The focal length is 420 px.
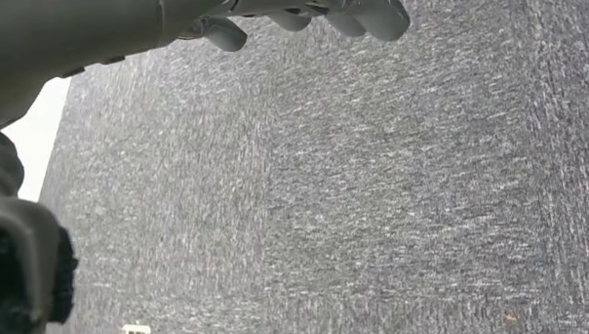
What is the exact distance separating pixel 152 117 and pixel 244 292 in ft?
2.078

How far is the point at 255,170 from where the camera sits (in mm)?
898

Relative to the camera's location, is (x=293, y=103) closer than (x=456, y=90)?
No

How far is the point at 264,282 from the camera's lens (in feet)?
2.633

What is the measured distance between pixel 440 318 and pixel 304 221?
0.295 meters

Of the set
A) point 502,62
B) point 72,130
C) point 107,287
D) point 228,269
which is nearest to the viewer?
point 502,62

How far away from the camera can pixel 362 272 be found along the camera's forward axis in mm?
672

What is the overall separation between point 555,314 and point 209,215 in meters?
0.692

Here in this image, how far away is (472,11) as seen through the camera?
2.180ft

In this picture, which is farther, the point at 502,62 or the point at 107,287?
the point at 107,287

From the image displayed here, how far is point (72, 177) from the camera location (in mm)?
1494

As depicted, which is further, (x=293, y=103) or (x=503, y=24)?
(x=293, y=103)

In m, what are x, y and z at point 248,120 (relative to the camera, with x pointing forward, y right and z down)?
(0.955, -0.104, -0.104)

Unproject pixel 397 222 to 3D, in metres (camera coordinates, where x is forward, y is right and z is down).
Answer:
(0.653, 0.160, 0.085)

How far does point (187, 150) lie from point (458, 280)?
732mm

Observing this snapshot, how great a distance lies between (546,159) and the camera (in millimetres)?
538

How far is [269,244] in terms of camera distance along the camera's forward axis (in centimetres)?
81.9

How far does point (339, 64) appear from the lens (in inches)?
32.39

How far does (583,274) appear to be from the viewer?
48.1 centimetres

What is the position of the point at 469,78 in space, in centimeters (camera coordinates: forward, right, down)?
(63.9, 26.8, -13.5)

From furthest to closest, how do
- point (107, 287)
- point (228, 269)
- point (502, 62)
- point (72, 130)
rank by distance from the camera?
point (72, 130), point (107, 287), point (228, 269), point (502, 62)

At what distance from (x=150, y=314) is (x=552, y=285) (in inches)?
33.62

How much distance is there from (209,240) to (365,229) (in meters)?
0.399
